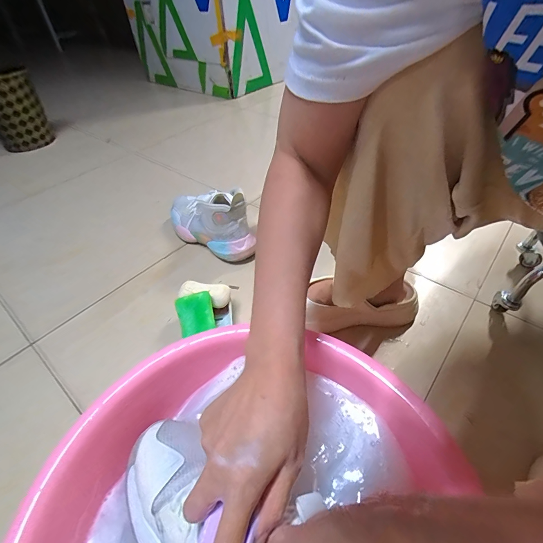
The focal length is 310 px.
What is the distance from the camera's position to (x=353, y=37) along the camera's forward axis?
0.671ft

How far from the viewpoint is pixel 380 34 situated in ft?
0.652

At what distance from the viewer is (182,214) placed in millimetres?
774

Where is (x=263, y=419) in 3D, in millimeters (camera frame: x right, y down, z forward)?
(-5, 107, 225)

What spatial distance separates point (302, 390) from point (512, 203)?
308mm

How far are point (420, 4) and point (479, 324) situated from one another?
0.542 meters

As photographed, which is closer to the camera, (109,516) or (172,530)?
(172,530)

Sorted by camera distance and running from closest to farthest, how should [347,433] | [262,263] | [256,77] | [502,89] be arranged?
[502,89]
[262,263]
[347,433]
[256,77]

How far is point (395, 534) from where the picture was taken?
0.186m

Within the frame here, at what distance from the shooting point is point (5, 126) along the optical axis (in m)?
1.307

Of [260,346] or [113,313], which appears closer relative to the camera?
[260,346]

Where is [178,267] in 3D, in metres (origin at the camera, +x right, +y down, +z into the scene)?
(-0.216, -0.010, 0.717)

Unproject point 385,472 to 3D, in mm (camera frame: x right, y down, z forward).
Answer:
(115, 202, 312)

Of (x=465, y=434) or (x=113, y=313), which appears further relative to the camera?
(x=113, y=313)

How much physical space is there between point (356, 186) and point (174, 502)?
32.8 centimetres

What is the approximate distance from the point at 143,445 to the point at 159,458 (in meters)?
0.027

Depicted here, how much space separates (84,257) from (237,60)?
53.74 inches

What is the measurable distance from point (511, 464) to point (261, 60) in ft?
6.344

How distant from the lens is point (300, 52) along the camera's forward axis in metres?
0.242

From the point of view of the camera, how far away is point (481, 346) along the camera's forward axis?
1.743ft

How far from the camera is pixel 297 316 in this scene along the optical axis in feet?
0.854

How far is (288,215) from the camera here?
0.975 feet

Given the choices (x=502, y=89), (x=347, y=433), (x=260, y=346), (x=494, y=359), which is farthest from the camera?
(x=494, y=359)
